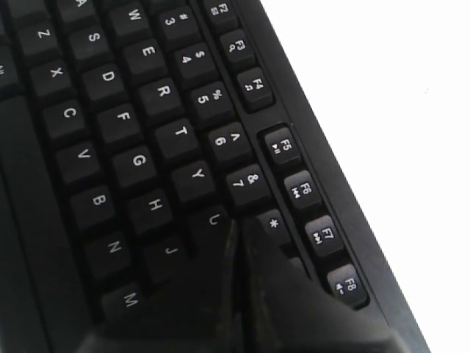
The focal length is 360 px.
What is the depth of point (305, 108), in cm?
15.1
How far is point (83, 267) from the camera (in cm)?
13.2
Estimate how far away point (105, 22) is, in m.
0.156
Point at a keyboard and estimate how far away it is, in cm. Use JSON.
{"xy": [149, 128], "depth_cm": 14.5}
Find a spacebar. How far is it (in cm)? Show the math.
Position in the image: (48, 253)
Endpoints: (20, 231), (61, 219)
Apparent size = √((61 - 20)² + (231 - 219)²) = 43 px
Actual size ≈ 1.5 cm
Depth = focal length · actual size / apparent size = 360 · 1.5 / 43 = 12.6 cm
